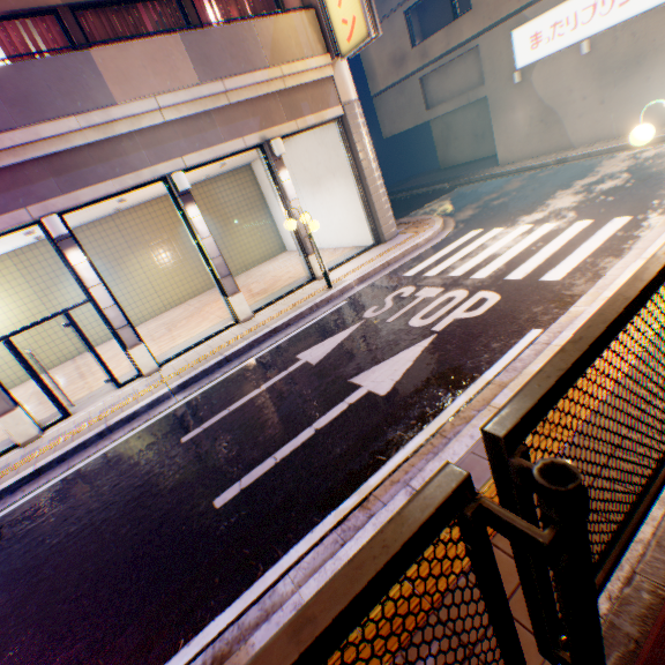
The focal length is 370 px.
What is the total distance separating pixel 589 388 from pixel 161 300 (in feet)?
53.3

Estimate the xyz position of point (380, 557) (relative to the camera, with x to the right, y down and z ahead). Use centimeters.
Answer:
(10, 48, 78)

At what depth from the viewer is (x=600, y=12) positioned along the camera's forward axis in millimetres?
13020

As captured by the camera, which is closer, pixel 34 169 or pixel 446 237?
pixel 34 169

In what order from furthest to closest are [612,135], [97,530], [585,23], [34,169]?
1. [612,135]
2. [585,23]
3. [34,169]
4. [97,530]

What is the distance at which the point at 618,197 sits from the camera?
9.31 meters

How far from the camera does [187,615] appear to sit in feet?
11.8

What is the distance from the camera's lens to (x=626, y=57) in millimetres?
13259

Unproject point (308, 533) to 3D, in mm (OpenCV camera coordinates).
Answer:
(-246, 2123, 3895)

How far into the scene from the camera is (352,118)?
38.1 ft

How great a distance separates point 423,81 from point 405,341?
19557 mm

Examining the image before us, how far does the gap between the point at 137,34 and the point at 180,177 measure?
4274mm

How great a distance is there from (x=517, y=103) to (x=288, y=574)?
20.4 metres

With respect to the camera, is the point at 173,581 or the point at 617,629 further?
the point at 173,581

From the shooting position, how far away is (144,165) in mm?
8875

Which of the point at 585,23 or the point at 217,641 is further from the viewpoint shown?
the point at 585,23

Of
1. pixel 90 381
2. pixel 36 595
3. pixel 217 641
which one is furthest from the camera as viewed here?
pixel 90 381

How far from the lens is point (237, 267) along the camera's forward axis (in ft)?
58.9

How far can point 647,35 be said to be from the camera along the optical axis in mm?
12593

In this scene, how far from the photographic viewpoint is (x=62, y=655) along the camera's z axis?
3.71 m

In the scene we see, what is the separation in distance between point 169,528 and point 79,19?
11.6 metres

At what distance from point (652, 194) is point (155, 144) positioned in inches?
469

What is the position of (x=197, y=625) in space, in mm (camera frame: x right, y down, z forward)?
(-1253, 2734, 3464)
